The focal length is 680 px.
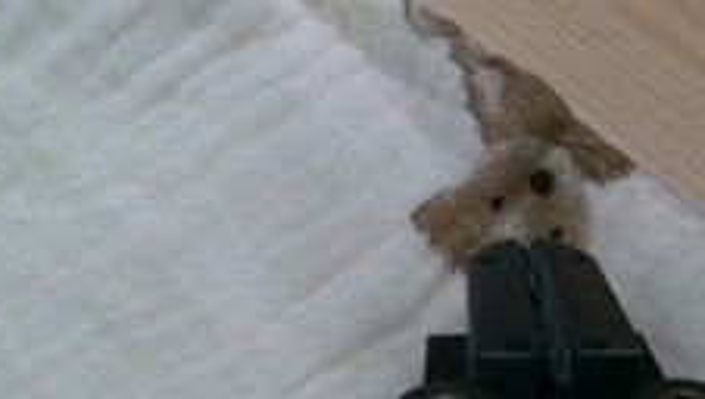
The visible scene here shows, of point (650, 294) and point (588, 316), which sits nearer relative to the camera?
point (588, 316)

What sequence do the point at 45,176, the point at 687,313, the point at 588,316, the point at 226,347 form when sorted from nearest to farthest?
the point at 588,316 < the point at 687,313 < the point at 226,347 < the point at 45,176

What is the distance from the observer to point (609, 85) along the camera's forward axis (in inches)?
5.59

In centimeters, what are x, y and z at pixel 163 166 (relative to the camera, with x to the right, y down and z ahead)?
(-3.7, -0.6, 14.6)

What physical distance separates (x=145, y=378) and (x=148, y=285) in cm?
1.8

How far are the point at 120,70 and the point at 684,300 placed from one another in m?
0.127

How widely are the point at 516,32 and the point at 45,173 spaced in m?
0.103

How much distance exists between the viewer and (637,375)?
6.8 centimetres

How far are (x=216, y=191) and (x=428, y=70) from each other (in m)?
0.049

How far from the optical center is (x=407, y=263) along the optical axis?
108 millimetres

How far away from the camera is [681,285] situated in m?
0.100

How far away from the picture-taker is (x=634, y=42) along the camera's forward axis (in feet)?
0.482

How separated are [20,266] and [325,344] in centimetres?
6.6

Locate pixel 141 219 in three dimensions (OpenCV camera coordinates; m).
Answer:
(-0.040, 0.004, 0.141)

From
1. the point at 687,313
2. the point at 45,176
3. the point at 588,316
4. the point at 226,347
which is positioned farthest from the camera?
the point at 45,176

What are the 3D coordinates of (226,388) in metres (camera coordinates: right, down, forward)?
(-0.022, 0.033, 0.122)

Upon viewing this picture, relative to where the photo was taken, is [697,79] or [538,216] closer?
[538,216]

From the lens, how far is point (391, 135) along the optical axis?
0.129 m

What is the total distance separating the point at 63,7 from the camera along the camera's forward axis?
172 mm

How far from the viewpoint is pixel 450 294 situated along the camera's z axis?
0.341 feet

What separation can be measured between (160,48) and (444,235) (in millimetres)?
86

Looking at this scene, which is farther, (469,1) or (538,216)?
(469,1)

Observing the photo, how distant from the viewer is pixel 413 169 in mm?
122
